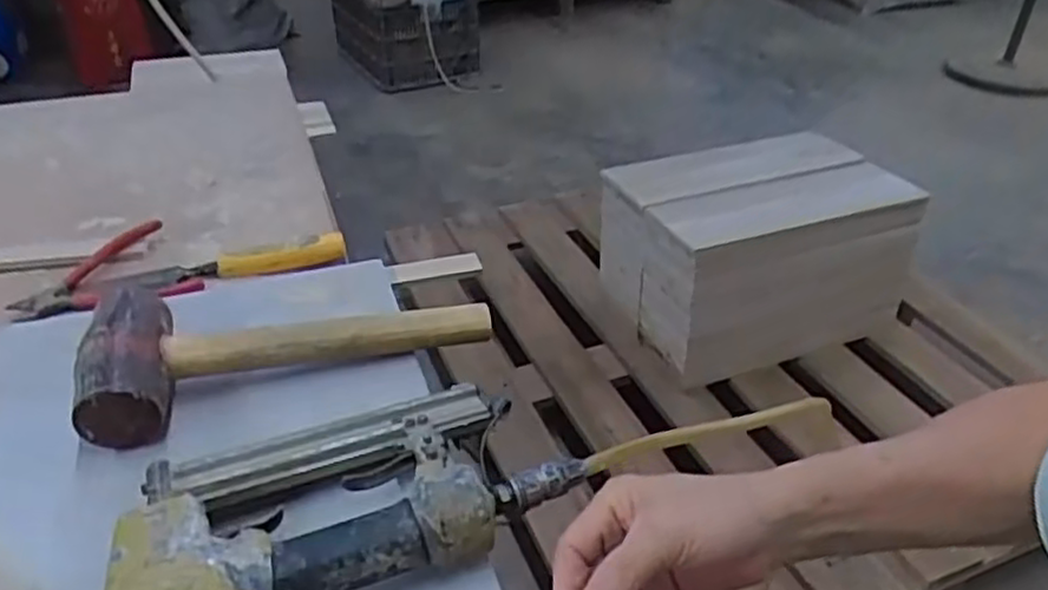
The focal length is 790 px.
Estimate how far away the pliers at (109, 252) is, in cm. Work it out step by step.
Edge pixels: (4, 307), (211, 269)
True size across the line of sight ≈ 18.1 cm
Apparent size = sqrt((211 - 4)^2 + (307 - 269)^2) = 210 px
Distance = focal length * true size / apparent size = 790 * 18.1 / 210 = 68.1 cm
